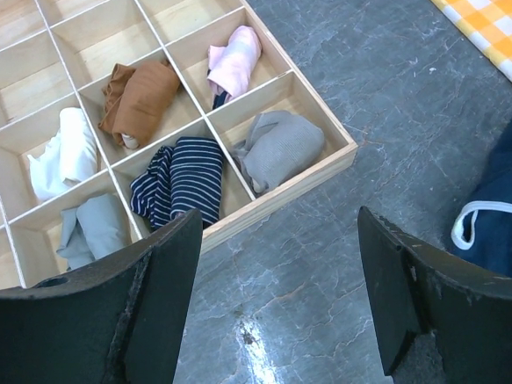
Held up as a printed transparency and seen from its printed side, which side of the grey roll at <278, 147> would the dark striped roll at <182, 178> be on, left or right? Left.
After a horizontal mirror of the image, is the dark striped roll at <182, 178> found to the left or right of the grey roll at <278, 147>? Right.
